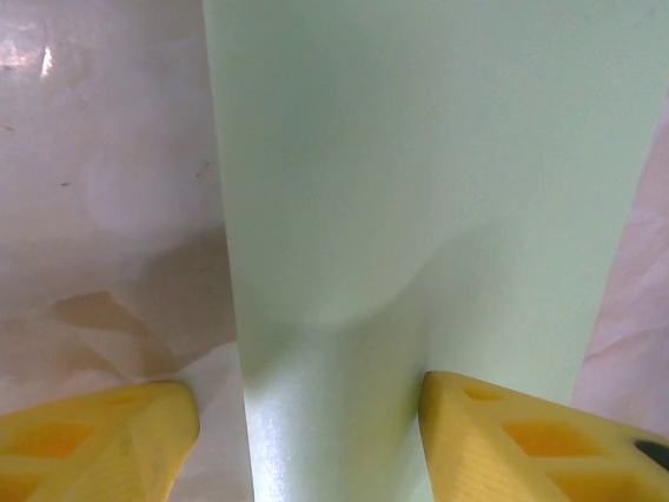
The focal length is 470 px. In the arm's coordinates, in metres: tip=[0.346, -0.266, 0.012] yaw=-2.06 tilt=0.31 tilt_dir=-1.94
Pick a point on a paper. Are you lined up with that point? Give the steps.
Paper: at (419, 138)
Spot straight below the gripper: (297, 392)
Error right in the picture ≈ 0.020 m
Error up in the picture ≈ 0.052 m
Picture right, in the arm's axes = (cos(yaw), sin(yaw)) = (cos(-2.06), sin(-2.06)) = (-0.470, -0.883)
Picture up, in the arm's axes = (-sin(yaw), cos(yaw)) = (0.883, -0.470)
Move = error right × picture right + error up × picture up = 0.020 × (-0.470, -0.883) + 0.052 × (0.883, -0.470) = (0.037, -0.042) m
Goal = tip + move = (0.346, -0.266) + (0.037, -0.042) = (0.383, -0.308) m
Distance to move = √(0.037² + (-0.042)²) = 0.056 m
Lined up (within 0.02 m)? 0.056 ≥ 0.02, so no
